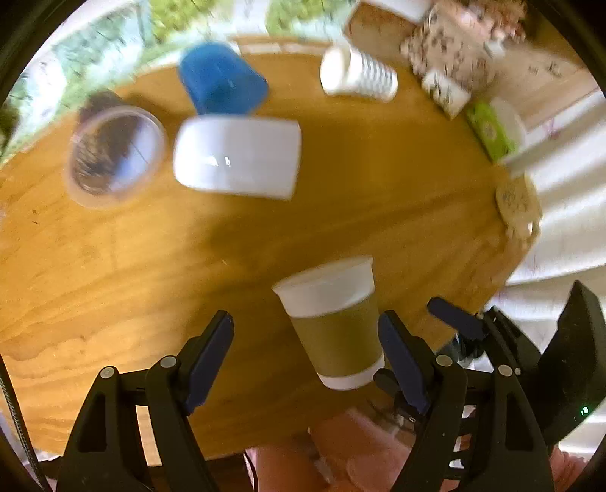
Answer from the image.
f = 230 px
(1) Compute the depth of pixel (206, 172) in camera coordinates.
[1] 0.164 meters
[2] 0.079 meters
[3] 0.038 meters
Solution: [1]
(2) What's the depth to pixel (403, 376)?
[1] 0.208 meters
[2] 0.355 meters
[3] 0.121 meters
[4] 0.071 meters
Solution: [4]
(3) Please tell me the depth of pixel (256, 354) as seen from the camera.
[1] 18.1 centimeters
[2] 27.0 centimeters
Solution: [1]
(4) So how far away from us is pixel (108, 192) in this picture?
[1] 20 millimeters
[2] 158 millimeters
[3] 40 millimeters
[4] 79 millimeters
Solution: [2]
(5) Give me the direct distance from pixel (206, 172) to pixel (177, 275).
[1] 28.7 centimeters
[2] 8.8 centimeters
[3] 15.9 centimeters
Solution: [2]
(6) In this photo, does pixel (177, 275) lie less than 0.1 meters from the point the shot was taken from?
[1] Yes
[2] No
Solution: [2]
